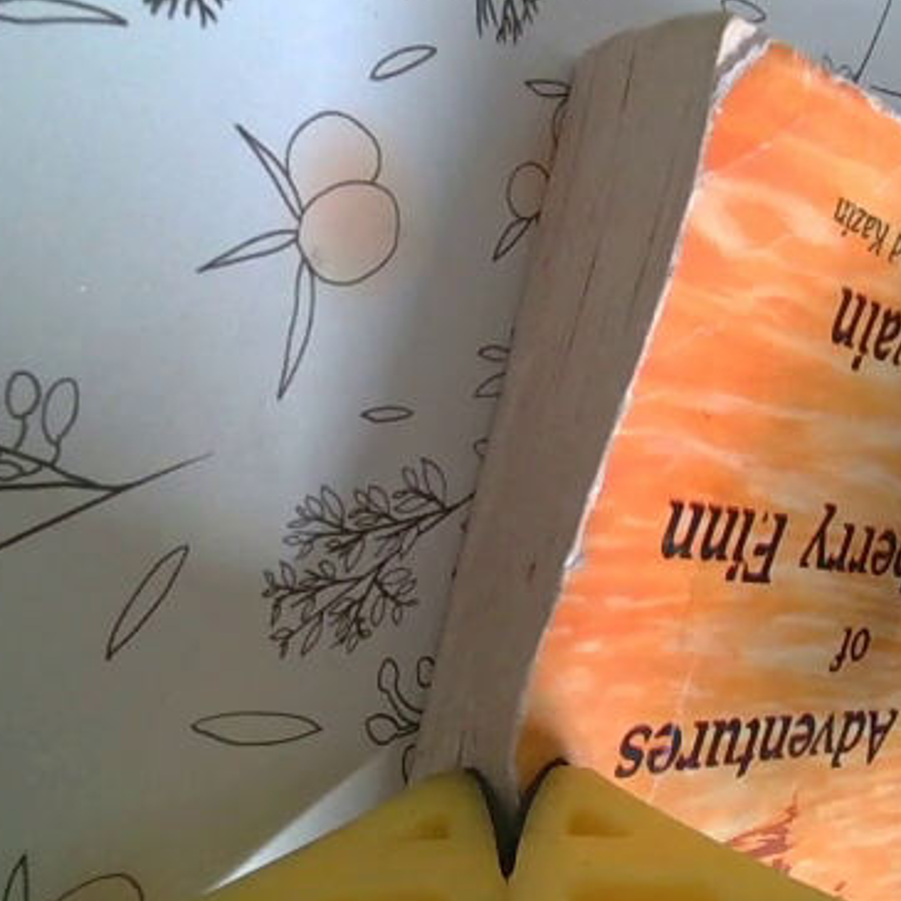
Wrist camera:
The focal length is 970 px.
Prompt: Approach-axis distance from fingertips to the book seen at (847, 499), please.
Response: approx. 26 millimetres

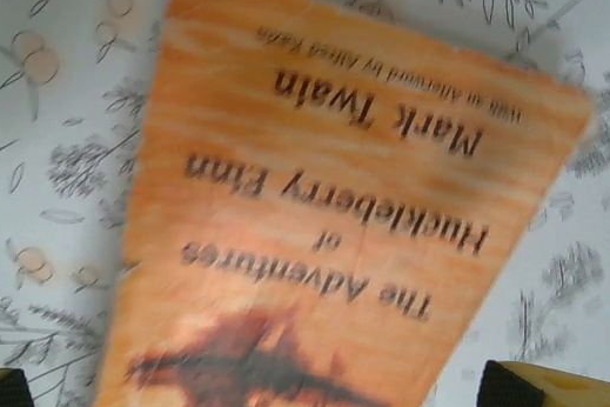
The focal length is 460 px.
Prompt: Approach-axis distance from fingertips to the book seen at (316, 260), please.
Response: approx. 38 millimetres

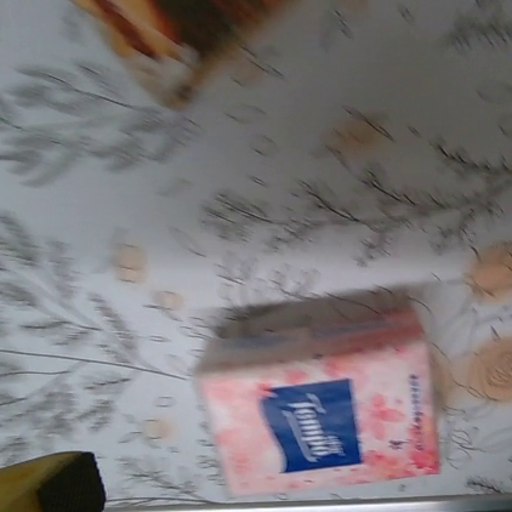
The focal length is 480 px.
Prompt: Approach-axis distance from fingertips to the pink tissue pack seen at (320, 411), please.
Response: approx. 51 millimetres

